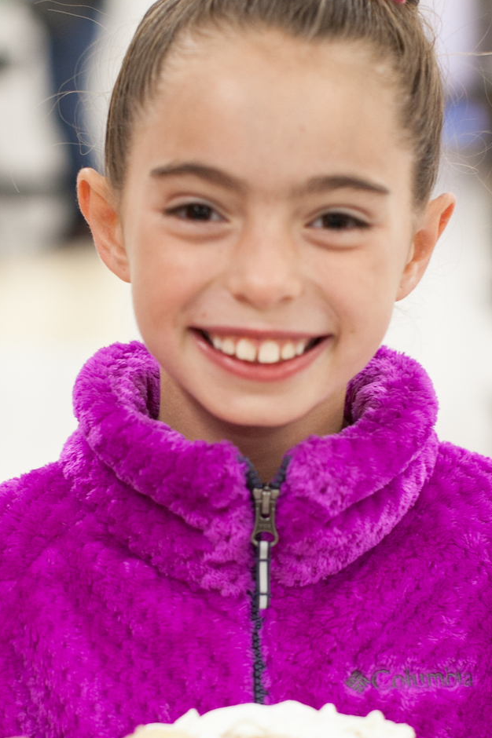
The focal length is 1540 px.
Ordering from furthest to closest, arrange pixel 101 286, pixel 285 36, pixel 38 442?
pixel 101 286 → pixel 38 442 → pixel 285 36

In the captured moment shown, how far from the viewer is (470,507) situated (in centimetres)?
97

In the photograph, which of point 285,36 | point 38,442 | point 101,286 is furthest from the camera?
point 101,286

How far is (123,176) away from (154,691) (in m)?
0.32

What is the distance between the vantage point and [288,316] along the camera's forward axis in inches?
34.8

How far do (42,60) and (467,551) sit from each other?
25.9ft

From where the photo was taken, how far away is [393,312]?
1052mm

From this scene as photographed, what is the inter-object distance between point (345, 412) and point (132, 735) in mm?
337

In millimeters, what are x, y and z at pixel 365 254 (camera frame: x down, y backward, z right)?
(-66, -899, 69)

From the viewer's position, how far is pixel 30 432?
4561 millimetres

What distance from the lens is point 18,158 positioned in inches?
363

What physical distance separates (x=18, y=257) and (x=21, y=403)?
2731 millimetres

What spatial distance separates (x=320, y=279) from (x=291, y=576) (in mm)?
181

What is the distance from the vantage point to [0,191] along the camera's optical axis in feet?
28.8

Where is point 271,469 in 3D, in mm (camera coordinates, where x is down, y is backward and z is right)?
(66, -1008, 17)

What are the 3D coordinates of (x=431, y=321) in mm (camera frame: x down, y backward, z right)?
(-181, -5904, 712)

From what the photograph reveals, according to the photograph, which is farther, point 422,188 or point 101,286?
point 101,286

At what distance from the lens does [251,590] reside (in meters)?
0.93

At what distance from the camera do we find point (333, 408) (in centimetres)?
101

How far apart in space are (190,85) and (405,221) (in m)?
0.16

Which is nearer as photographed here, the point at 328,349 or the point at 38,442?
the point at 328,349

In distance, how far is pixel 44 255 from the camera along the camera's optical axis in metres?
7.57
